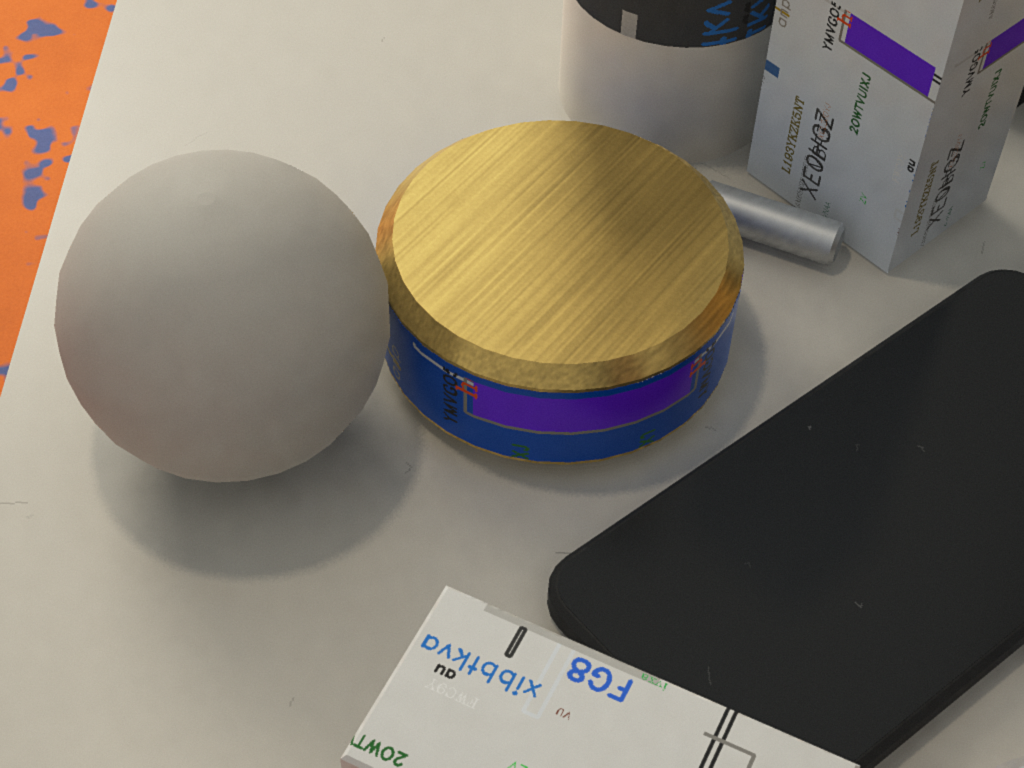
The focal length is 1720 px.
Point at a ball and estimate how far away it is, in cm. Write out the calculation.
Location: (222, 316)
Edge pixels: (104, 198), (340, 433)
Span in pixels = sqrt((340 - 104)^2 + (433 - 198)^2) = 333 px
True span ≈ 6.9 cm
Distance from the camera = focal length * true span / span in pixels = 1720 * 6.9 / 333 = 35.6 cm
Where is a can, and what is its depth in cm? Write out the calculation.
Location: (559, 290)
Edge pixels: (389, 307), (742, 275)
Span in pixels = sqrt((742 - 389)^2 + (307 - 275)^2) = 354 px
True span ≈ 8.0 cm
Distance from the camera = focal length * true span / span in pixels = 1720 * 8.0 / 354 = 38.9 cm
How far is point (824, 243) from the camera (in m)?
0.429
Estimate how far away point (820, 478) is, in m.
0.385
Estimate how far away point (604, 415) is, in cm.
37.8
